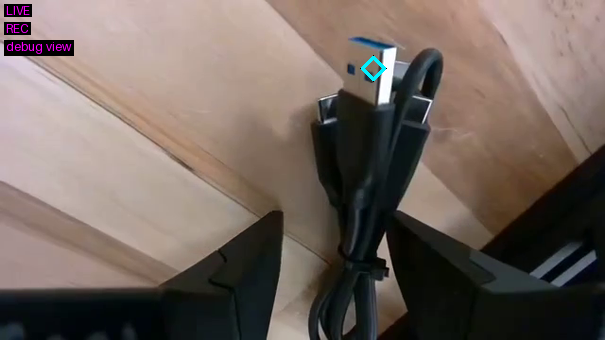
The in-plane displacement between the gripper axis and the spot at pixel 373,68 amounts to 0 centimetres to the right and 5 centimetres up.
